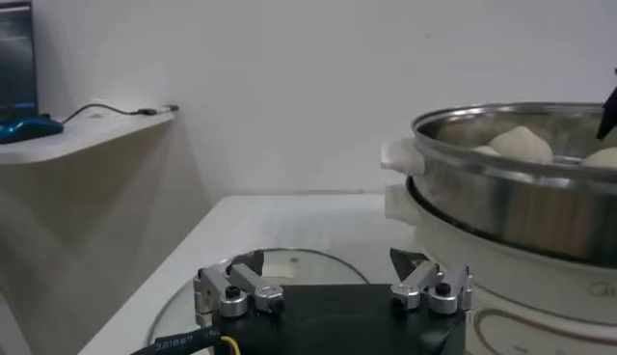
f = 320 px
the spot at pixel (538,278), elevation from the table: 123 millimetres
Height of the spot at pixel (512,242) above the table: 151 millimetres
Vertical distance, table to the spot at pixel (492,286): 99 millimetres
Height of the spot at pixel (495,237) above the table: 150 millimetres
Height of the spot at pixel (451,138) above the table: 182 millimetres
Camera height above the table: 301 millimetres
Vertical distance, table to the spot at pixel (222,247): 0 millimetres
